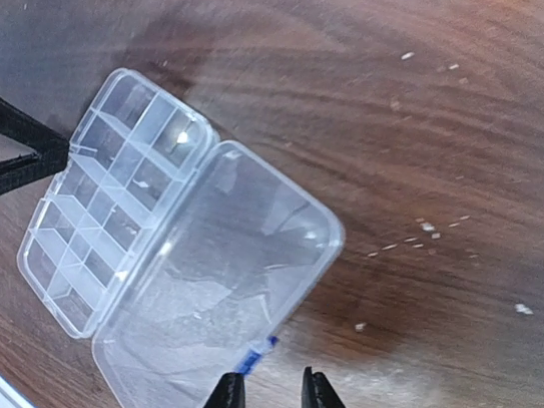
| pixel (381, 284) depth estimate | 13 centimetres. |
| how much farther pixel (111, 194) is than pixel (519, 88) | 4 centimetres. |
| sensor-to-pixel (493, 28) distance | 12 centimetres. |
| pixel (277, 25) distance from lens | 15 centimetres. |
| estimated 3D distance, pixel (111, 194) to pixel (493, 28) | 21 centimetres. |
| pixel (270, 272) observed depth | 14 centimetres. |
